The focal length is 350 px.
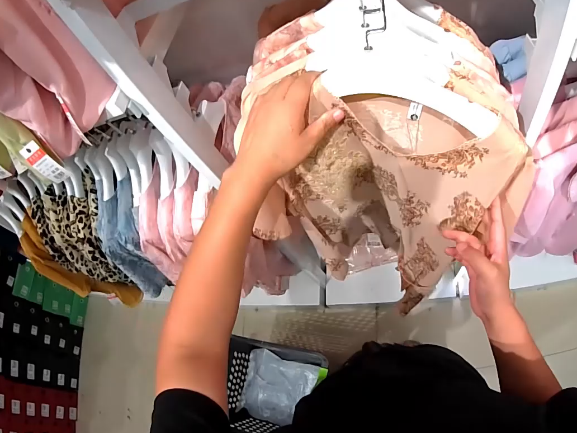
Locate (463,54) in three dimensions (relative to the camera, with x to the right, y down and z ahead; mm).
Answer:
(229, -215, 378)

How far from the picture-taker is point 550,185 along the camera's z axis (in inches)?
17.92

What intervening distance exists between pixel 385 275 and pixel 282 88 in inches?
43.82

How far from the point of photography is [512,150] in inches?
13.45

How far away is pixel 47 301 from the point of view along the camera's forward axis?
1582 mm

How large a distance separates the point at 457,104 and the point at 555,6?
0.181 m

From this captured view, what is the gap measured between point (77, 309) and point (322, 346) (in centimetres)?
149.6

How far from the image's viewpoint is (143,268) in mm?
820

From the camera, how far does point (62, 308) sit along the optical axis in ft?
5.601

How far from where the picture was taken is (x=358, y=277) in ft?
4.470

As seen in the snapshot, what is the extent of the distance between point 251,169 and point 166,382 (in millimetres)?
242

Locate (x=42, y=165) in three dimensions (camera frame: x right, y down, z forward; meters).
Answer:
(-0.373, -0.068, 0.416)

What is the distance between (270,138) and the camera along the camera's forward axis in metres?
0.366

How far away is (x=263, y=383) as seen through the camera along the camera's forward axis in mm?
1300

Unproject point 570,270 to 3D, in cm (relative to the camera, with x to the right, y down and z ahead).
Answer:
(114.1, 24.5, 105.1)

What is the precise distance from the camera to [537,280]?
1.144m

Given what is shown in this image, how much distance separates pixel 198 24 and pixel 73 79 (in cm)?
37.1
